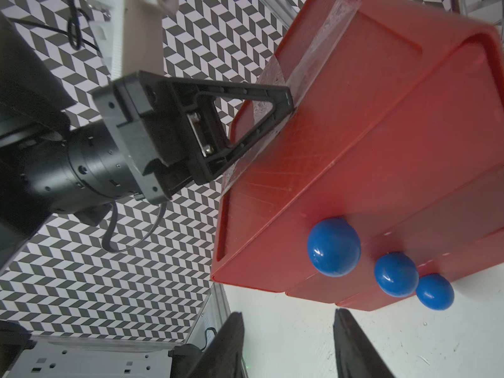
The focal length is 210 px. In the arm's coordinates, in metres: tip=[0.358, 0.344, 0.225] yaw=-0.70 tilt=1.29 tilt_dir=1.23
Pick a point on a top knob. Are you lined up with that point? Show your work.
Top knob: at (333, 247)
Where the gripper would land if it went straight down: (447, 345)
Offset right in the image ≈ 0.019 m, ignoring height (the point only appears left of the landing spot because of the viewpoint)
Offset up in the image ≈ 0.030 m
Image right, in the arm's axes = (cos(yaw), sin(yaw)) = (cos(-0.70), sin(-0.70)) = (0.765, -0.644)
Image up, in the arm's axes = (-sin(yaw), cos(yaw)) = (0.644, 0.765)
Move = offset right × image right + offset up × image up = 0.019 × (0.765, -0.644) + 0.030 × (0.644, 0.765) = (0.034, 0.011) m
Goal = tip + move = (0.358, 0.344) + (0.034, 0.011) = (0.392, 0.355) m
Length of the move = √(0.034² + 0.011²) = 0.036 m
Lined up (within 0.02 m)? 0.036 ≥ 0.02, so no
